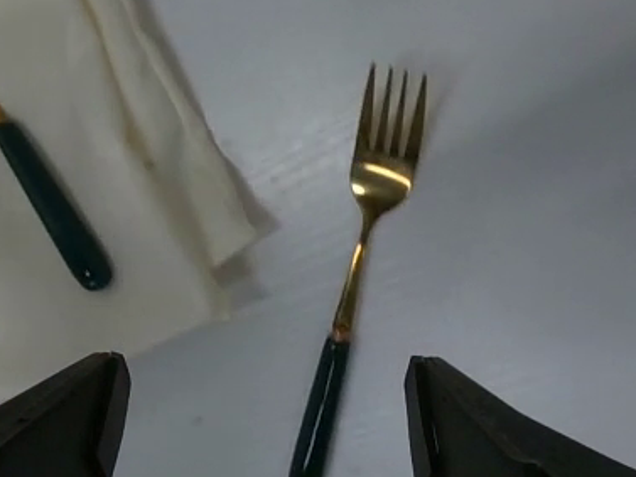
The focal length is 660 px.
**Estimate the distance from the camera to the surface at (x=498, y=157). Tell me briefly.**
9.5 in from the camera.

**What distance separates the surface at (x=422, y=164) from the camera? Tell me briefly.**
About 9.8 in from the camera.

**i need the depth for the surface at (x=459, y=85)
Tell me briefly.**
Looks like 9.4 in.

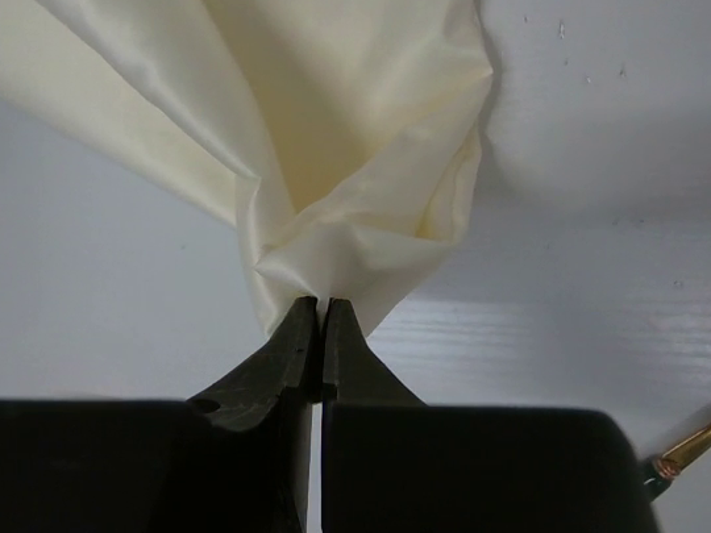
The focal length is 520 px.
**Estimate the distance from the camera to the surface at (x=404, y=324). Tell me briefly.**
8.0 in from the camera.

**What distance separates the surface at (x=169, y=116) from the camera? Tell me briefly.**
About 8.2 in from the camera.

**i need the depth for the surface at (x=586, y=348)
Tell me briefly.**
Looks like 7.3 in.

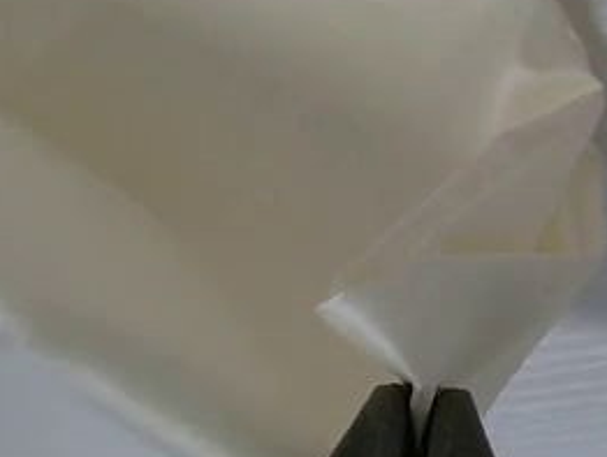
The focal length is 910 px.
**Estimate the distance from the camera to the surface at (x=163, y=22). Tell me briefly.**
10.9 in from the camera.

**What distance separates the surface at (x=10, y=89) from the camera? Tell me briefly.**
About 11.9 in from the camera.

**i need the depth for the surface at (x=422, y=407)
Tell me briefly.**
Looks like 5.2 in.

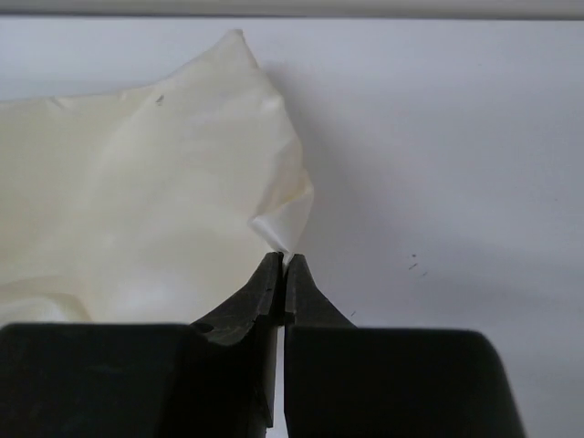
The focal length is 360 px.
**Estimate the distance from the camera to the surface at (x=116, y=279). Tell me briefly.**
15.2 in from the camera.

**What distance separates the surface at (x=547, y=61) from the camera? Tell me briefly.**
About 15.2 in from the camera.

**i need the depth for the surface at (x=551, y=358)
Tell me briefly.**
Looks like 13.5 in.

